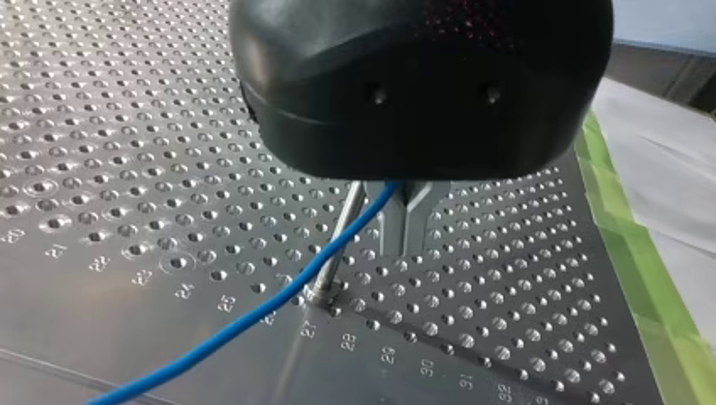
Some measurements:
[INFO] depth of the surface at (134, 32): 413 millimeters
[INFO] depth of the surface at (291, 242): 283 millimeters
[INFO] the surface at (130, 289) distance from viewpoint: 229 millimeters
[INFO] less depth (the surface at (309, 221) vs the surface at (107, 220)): the surface at (107, 220)
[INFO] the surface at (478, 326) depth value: 278 millimeters
